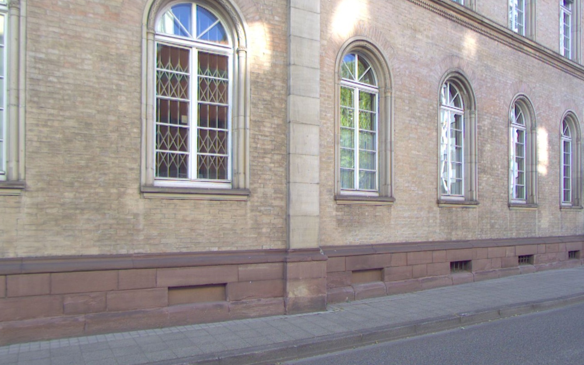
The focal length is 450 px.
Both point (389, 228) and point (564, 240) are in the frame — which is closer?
point (389, 228)

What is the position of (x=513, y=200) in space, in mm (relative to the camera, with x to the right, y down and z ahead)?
(5754, 464, 11661)

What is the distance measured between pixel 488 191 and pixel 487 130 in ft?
4.75

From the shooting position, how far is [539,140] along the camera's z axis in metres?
12.7

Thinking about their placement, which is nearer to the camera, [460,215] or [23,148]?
[23,148]

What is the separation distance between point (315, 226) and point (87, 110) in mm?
3757

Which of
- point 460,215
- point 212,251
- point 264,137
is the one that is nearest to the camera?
point 212,251

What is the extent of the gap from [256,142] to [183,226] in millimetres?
1609

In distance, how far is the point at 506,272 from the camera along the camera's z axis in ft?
36.3

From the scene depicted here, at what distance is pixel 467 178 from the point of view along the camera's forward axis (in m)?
10.6

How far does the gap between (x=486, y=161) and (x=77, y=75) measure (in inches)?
362

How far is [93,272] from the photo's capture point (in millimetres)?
5519

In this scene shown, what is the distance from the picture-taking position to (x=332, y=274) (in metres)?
7.70

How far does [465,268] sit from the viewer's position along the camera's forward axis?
1015 centimetres

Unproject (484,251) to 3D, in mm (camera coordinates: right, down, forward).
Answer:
(4592, 1575, 10657)

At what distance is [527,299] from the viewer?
8059mm

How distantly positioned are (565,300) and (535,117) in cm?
589

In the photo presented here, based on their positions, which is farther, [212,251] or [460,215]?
[460,215]

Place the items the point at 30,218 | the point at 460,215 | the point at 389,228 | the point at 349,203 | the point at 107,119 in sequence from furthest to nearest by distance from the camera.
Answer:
the point at 460,215, the point at 389,228, the point at 349,203, the point at 107,119, the point at 30,218

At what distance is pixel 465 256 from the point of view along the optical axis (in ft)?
33.8

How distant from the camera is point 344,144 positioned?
8592 millimetres

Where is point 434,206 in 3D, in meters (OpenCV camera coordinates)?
(3.06, 0.50, 9.63)

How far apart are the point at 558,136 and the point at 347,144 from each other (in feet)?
29.7
